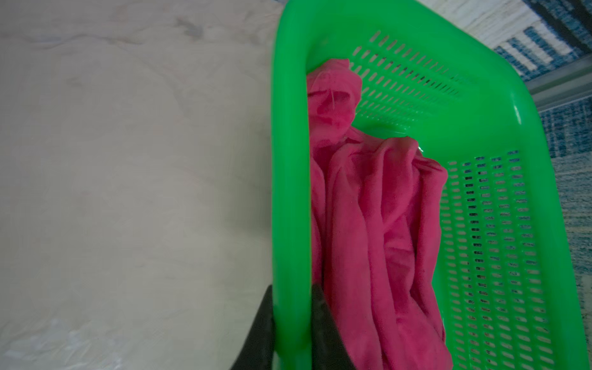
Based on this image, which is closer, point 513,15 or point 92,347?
point 92,347

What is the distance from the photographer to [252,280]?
17.6 centimetres

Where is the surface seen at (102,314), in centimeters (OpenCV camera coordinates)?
(-12.5, 7.8, 13.7)

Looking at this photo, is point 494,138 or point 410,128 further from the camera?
point 410,128

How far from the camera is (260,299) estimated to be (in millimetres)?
176

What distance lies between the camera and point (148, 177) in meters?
0.156

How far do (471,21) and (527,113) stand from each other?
13.6cm

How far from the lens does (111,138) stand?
151 millimetres

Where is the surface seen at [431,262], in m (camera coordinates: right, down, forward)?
(0.122, 0.065, 0.196)

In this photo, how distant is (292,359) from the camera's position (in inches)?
2.40

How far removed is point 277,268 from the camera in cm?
7.6

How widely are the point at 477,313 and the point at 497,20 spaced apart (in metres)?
0.278

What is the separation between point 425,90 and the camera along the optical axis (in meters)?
0.175

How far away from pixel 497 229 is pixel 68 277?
12.43 inches

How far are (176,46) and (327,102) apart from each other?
5.35 inches

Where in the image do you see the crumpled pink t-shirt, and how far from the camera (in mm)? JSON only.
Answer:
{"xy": [380, 225], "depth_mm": 172}

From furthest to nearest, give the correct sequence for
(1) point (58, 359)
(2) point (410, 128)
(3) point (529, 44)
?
(3) point (529, 44) → (2) point (410, 128) → (1) point (58, 359)

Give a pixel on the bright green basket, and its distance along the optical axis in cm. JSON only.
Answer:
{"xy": [486, 102], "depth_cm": 17.7}

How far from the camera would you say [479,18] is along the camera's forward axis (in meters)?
0.232
